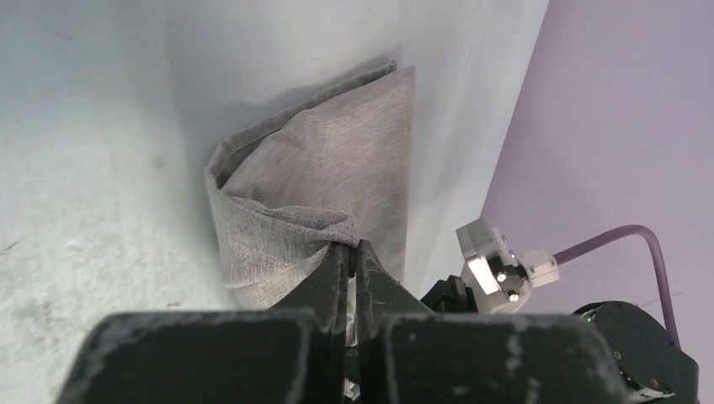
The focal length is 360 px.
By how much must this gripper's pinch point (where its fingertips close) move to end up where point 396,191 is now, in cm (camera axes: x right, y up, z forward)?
(3.3, 2.8, 15.3)

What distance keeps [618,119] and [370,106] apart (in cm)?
47.8

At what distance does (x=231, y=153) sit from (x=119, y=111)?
52mm

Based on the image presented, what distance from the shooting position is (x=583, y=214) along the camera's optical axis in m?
0.584

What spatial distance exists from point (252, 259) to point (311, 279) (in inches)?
2.75

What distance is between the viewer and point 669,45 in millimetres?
474

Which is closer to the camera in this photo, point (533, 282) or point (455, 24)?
point (533, 282)

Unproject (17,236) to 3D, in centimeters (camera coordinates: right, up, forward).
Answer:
(-11.6, -1.1, 12.2)

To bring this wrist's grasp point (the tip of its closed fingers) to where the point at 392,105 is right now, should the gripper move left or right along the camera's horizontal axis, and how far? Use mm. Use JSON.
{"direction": "right", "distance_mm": 25}

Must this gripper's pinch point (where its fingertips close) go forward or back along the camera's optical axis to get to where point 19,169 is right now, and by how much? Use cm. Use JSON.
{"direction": "back", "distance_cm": 3.4}

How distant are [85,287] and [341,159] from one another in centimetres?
15.0

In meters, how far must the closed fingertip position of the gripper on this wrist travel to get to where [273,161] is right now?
0.068

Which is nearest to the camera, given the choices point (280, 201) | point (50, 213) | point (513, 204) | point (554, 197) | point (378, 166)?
point (50, 213)

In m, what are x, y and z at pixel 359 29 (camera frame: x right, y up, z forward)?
(0.001, 0.107, 0.220)

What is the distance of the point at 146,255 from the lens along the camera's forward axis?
0.161 meters

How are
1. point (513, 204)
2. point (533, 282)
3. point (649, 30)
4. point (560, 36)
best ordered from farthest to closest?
point (513, 204) > point (560, 36) > point (649, 30) > point (533, 282)

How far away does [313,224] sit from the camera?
0.464 ft

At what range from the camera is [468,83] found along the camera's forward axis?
38.7 centimetres

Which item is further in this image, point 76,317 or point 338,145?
point 338,145

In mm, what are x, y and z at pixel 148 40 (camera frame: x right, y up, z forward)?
(-77, 60, 132)

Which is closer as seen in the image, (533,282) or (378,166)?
(533,282)

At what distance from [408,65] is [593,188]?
1.462ft

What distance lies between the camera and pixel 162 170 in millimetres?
154

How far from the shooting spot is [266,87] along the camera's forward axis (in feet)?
0.594

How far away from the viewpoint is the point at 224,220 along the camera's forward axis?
6.23 inches

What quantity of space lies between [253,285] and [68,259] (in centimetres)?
7.2

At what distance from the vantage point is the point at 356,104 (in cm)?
22.6
